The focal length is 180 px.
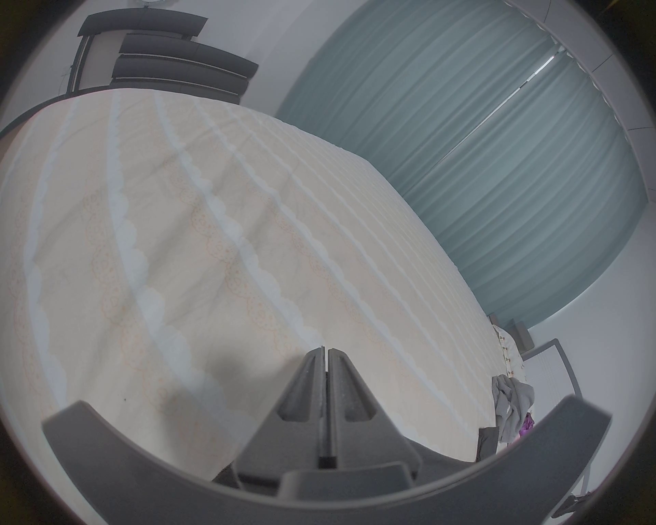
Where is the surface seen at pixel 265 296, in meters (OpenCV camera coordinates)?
(-0.045, 0.025, 0.125)

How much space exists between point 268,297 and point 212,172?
14.7 cm

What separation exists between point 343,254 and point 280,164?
179mm

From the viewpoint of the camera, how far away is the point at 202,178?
0.470ft

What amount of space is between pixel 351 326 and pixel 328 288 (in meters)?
0.042

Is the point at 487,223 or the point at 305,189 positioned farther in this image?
the point at 487,223

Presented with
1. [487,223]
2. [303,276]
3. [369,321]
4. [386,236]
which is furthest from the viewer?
[487,223]

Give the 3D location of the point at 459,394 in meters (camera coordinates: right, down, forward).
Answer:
(0.223, 0.222, 0.210)

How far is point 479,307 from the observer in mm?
855

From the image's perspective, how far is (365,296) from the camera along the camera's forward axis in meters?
0.199

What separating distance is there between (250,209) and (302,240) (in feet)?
0.204

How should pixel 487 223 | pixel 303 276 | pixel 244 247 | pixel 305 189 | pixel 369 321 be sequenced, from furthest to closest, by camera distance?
pixel 487 223 > pixel 305 189 > pixel 369 321 > pixel 303 276 > pixel 244 247

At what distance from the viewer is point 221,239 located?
0.126 m

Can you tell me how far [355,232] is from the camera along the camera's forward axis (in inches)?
10.78

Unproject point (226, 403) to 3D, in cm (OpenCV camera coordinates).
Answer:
(-5.4, 7.6, 7.2)

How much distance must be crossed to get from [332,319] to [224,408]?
0.105 metres

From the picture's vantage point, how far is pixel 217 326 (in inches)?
3.66

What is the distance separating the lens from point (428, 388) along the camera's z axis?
17.4 centimetres

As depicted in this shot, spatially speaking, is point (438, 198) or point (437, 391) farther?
point (438, 198)

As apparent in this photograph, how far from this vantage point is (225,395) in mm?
74

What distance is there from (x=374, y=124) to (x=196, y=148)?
1.533 meters

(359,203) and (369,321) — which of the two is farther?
(359,203)

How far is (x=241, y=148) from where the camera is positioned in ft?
0.715
